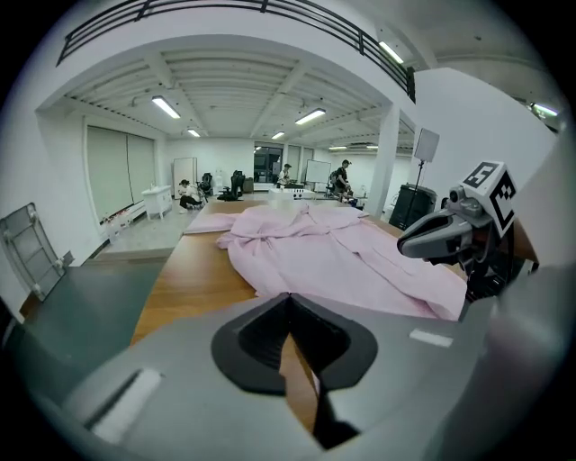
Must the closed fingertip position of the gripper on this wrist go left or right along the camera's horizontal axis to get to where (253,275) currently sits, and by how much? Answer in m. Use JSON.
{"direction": "left", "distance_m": 0.076}

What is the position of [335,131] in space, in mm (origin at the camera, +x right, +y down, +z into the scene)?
(1802, -3516, 4166)

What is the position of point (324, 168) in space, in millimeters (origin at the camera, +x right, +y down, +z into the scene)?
(1650, -2508, 5403)

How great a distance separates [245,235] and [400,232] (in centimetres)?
73.8

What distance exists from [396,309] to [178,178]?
7064mm

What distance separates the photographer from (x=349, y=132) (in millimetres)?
4112

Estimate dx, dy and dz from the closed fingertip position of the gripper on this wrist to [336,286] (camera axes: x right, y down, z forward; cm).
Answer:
(9.6, 6.8, 14.7)

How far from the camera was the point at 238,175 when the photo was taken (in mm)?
3707

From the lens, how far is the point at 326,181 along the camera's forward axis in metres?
5.683

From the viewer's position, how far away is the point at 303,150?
5312 millimetres

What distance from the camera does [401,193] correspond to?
5.647 feet

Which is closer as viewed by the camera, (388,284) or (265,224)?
(388,284)

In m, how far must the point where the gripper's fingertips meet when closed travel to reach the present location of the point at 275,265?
0.199

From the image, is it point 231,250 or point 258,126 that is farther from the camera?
point 258,126

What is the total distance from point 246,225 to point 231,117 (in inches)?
186.33

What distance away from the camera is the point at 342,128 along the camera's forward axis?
12.385 ft

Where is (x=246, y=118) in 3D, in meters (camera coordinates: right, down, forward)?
(-1.236, -3.433, 3.497)

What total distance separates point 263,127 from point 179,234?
15.320 feet

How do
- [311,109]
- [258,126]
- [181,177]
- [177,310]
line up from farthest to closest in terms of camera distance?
[181,177] > [258,126] > [311,109] > [177,310]

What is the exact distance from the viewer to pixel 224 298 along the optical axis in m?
0.223

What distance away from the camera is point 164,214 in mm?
3215

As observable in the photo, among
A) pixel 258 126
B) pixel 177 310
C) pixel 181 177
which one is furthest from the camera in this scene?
pixel 181 177

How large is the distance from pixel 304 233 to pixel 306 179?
5392 millimetres

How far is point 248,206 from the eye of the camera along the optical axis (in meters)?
0.766

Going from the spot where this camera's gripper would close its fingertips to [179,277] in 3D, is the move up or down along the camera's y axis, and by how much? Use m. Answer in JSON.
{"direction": "down", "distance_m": 0.058}

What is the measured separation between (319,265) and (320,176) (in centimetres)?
585.1

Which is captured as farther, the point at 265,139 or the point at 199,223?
the point at 265,139
